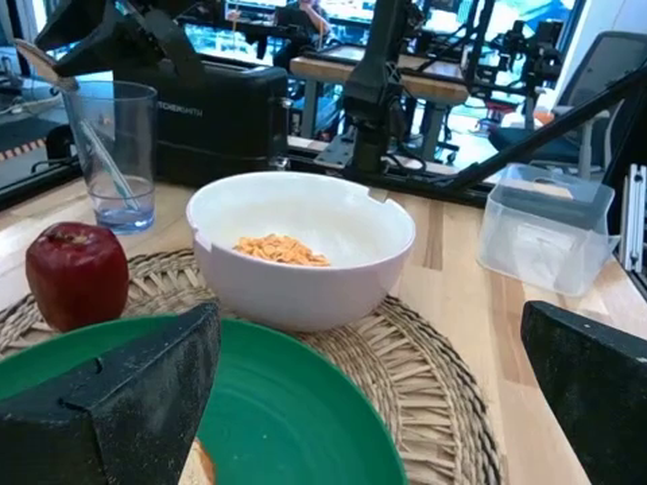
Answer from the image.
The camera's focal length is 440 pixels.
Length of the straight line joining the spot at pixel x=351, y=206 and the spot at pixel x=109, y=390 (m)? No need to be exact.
0.38 m.
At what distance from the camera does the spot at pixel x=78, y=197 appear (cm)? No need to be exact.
55 cm.
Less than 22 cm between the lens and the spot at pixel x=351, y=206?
No.
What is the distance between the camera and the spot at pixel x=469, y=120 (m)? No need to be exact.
3.63 m.
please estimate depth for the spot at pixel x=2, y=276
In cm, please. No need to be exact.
40 cm.
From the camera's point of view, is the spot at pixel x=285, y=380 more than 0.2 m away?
Yes.
